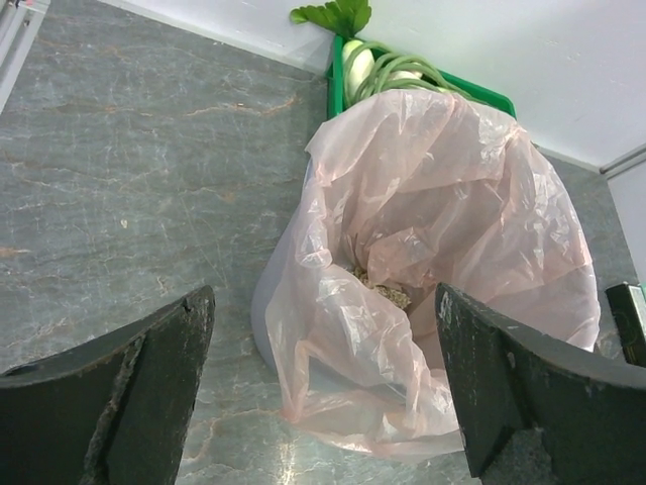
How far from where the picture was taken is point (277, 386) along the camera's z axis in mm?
449

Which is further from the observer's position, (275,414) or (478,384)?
(275,414)

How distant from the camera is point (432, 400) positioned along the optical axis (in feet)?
0.659

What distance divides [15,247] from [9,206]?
0.046 metres

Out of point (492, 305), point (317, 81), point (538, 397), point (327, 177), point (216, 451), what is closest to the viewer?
point (538, 397)

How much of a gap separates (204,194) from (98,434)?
452 mm

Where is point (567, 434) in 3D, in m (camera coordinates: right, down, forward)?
(0.041, 0.033, 0.068)

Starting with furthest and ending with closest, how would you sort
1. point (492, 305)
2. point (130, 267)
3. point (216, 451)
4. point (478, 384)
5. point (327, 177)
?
point (130, 267)
point (216, 451)
point (492, 305)
point (327, 177)
point (478, 384)

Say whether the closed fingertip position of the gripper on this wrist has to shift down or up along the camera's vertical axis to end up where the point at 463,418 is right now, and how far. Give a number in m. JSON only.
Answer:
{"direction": "down", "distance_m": 0.034}

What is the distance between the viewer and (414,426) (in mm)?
205

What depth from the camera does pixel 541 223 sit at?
1.084 feet

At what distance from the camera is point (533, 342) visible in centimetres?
9.0

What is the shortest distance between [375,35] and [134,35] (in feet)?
1.184

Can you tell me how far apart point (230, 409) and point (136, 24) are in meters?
0.534

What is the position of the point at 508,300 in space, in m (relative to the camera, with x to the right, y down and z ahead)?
(0.164, 0.052, 0.361)

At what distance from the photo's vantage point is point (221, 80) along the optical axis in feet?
1.895

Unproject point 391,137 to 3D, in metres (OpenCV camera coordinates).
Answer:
(0.048, -0.082, 0.307)

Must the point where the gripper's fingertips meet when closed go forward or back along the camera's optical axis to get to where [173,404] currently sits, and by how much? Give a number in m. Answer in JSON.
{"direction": "back", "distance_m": 0.039}

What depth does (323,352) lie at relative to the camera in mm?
237

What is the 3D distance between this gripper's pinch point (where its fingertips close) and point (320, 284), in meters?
0.062

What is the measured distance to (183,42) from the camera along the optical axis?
22.68 inches

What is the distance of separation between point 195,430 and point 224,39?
549 millimetres

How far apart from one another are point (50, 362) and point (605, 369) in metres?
0.107

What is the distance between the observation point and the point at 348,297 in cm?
21.1

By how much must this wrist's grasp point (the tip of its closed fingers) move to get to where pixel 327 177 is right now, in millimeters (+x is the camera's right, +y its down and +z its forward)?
(1, -61, 98)

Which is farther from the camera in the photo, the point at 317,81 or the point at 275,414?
the point at 317,81

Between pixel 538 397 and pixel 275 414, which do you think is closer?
pixel 538 397
